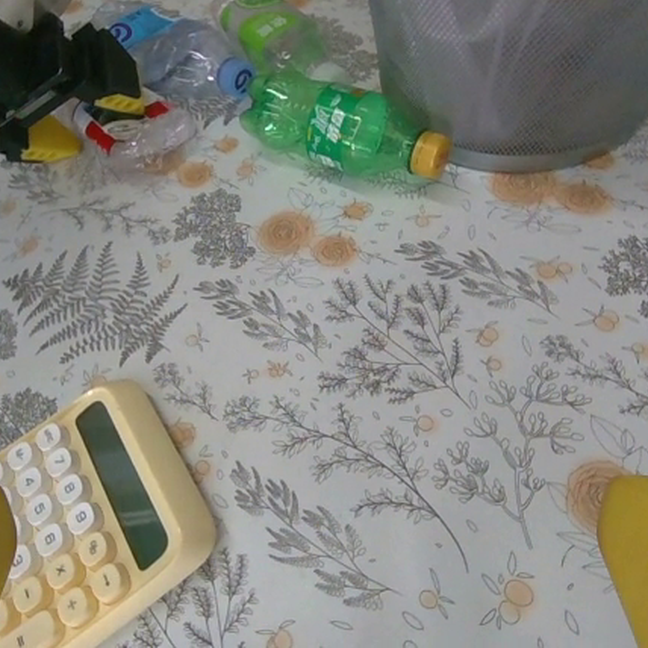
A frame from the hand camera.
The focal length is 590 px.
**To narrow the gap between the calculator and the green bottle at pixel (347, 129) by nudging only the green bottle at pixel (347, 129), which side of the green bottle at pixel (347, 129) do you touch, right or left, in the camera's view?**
right

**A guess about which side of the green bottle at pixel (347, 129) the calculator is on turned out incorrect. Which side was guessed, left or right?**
right

